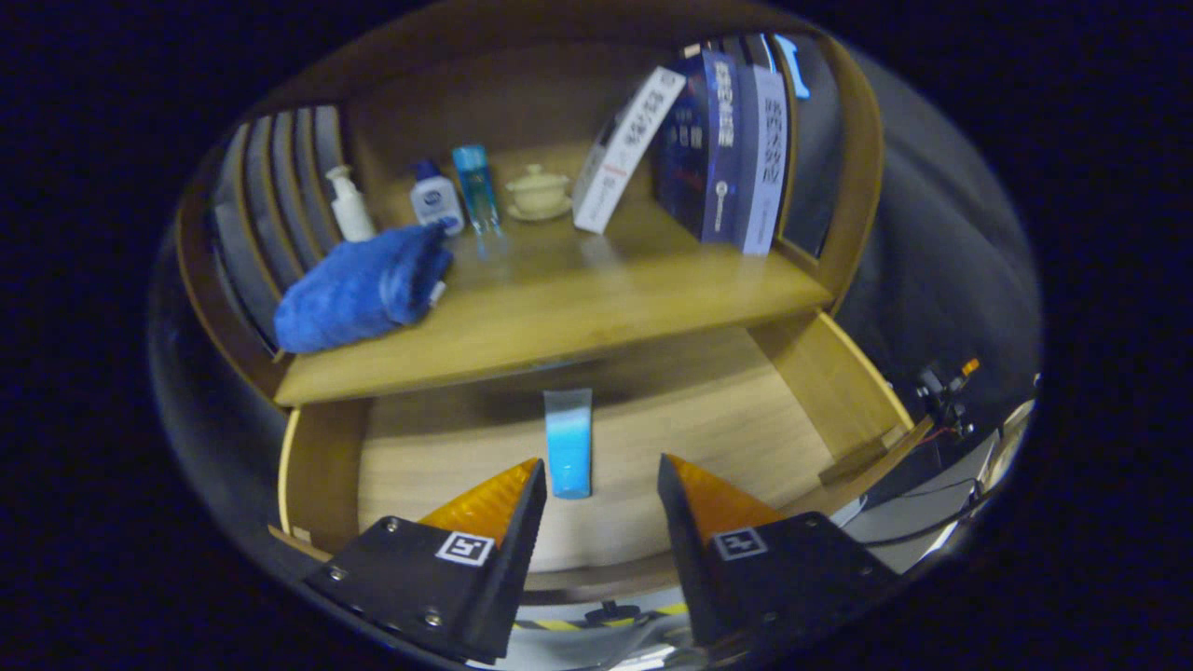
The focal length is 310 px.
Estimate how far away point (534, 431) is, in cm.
28.0
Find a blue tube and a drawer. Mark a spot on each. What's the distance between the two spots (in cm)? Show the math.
Blue tube: pixel (569, 443), depth: about 24.7 cm
Drawer: pixel (447, 457), depth: about 25.9 cm
Difference in the image plane: about 13.1 cm
Depth difference = 25.9 - 24.7 = 1.2 cm
Total distance = sqrt(difference in the image plane^2 + depth difference^2) = sqrt(13.1^2 + 1.2^2) = 13.2 cm
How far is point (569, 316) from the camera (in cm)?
21.3
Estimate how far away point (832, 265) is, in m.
0.211
